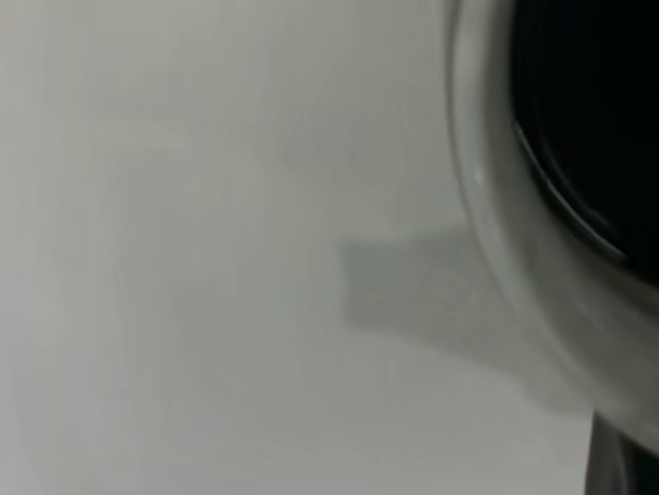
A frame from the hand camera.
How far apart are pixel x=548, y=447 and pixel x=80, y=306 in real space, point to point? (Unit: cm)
12.5 cm
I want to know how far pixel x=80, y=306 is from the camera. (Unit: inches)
9.1 in
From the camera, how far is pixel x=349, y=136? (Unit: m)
0.190 m
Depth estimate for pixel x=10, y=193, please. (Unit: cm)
22.2 cm
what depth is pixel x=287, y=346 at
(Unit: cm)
21.8 cm
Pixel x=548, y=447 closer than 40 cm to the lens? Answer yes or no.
yes
